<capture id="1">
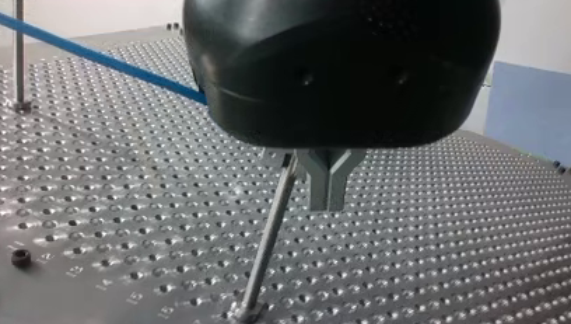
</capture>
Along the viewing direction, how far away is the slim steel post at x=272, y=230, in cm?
22.8 cm.

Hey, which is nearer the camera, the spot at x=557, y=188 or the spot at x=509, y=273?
The spot at x=509, y=273.

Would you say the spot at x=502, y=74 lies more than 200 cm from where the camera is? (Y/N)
N.

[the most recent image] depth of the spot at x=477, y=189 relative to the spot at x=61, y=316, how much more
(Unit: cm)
32.8 cm.

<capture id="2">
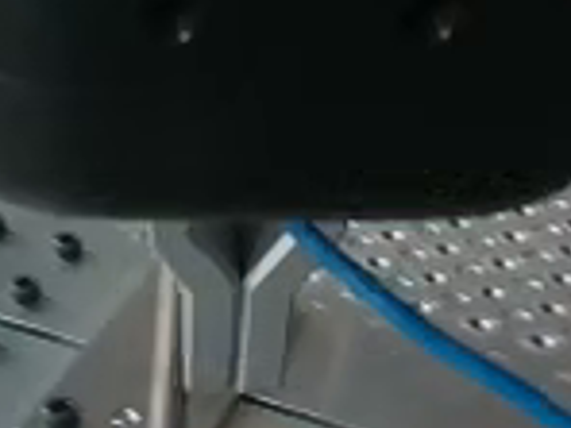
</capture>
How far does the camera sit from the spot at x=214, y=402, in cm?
34.1 cm.

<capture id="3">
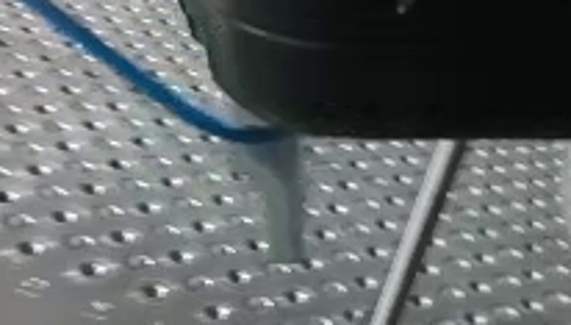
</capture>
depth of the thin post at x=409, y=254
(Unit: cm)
23.8 cm.

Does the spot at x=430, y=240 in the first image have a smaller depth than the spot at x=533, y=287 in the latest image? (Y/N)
N.

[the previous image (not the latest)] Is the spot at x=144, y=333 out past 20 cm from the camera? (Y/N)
Y.

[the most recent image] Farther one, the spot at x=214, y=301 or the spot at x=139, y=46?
The spot at x=139, y=46.

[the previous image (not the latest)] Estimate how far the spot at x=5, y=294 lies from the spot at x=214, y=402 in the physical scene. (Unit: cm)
8.7 cm.

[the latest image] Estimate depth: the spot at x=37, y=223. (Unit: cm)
27.6 cm.

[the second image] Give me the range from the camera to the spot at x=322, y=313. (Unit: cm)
39.2 cm.

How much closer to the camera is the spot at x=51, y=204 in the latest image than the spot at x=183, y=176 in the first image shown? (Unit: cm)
9.1 cm.

